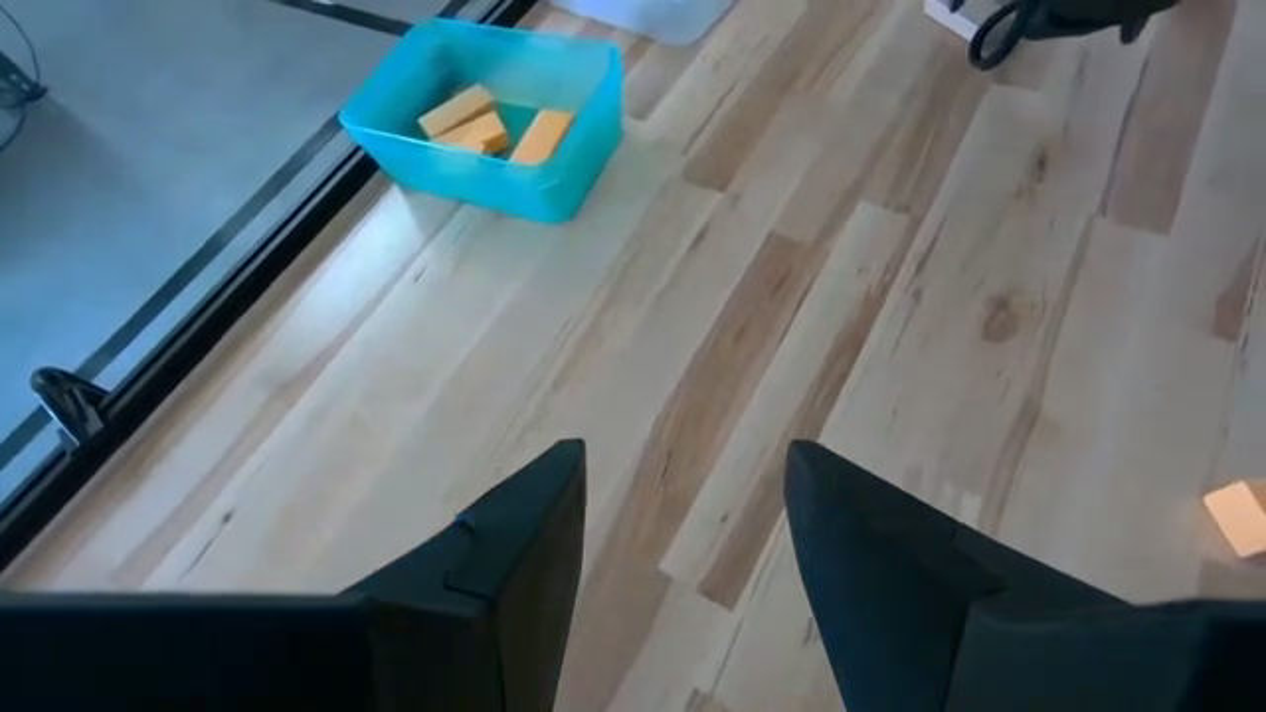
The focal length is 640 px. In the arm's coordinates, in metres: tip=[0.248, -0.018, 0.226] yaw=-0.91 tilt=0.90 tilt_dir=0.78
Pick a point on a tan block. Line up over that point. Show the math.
Tan block: pixel (1233, 503)
Spot straight below the gripper: (736, 650)
Gap right in the image ≈ 0.235 m
Gap up in the image ≈ 0.056 m
Image right, in the arm's axes = (cos(yaw), sin(yaw)) = (cos(-0.91), sin(-0.91)) = (0.614, -0.790)
Image up, in the arm's axes = (-sin(yaw), cos(yaw)) = (0.790, 0.614)
Move = gap right * image right + gap up * image up = 0.235 * (0.614, -0.790) + 0.056 * (0.790, 0.614) = (0.189, -0.151) m
Goal = tip + move = (0.248, -0.018) + (0.189, -0.151) = (0.437, -0.169) m
Distance to move = sqrt(0.189^2 + (-0.151)^2) = 0.242 m
Lined up before the move (within 0.02 m)? 0.242 >= 0.02, so no
